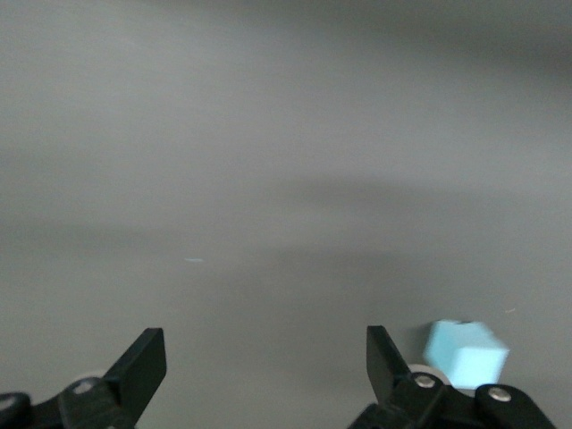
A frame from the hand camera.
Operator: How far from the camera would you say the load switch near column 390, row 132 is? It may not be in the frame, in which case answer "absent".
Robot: absent
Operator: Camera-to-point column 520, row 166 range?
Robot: 41.0 cm
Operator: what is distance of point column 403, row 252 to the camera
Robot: 43.3 cm
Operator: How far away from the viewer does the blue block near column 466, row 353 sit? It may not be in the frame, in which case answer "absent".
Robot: 41.9 cm
